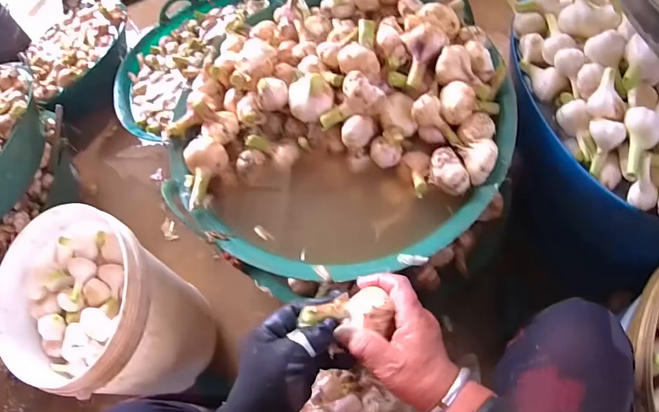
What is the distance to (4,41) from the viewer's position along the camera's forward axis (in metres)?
1.132

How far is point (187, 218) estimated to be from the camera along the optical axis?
54.4 cm

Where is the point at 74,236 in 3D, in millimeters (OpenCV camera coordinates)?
(-452, 61, 661)

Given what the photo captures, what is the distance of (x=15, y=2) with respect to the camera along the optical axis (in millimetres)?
2384

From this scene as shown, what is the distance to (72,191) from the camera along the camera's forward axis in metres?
1.024

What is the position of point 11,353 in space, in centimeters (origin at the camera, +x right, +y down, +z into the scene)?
(-50.2, 25.5, 51.9)

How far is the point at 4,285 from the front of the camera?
1.902 feet

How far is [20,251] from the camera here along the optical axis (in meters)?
0.610

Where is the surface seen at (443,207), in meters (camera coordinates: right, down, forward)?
(0.147, 0.003, 0.533)

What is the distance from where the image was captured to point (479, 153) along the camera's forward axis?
0.505 metres

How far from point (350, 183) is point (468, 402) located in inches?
13.55

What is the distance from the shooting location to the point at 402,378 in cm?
31.8

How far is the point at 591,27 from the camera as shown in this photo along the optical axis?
1.664 ft
